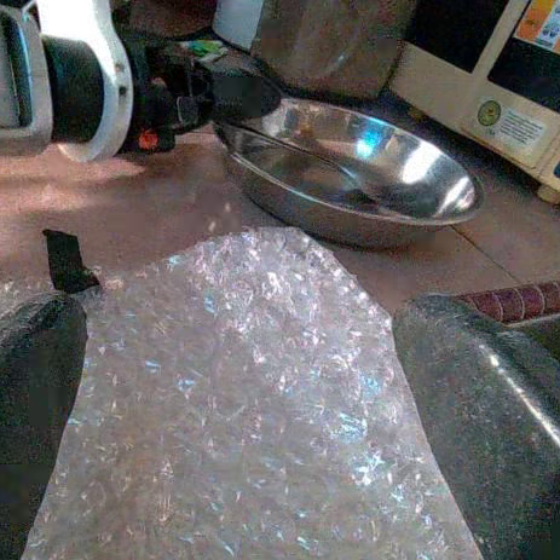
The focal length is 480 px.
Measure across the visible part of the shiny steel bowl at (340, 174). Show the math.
Real size ≈ 15.0 cm
Edges: (218, 134), (470, 218)
Size in the image = √((470 - 218)² + (218 - 134)²) = 266 px
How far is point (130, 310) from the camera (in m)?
0.16
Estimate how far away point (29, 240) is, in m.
0.21
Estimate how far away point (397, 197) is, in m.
0.32
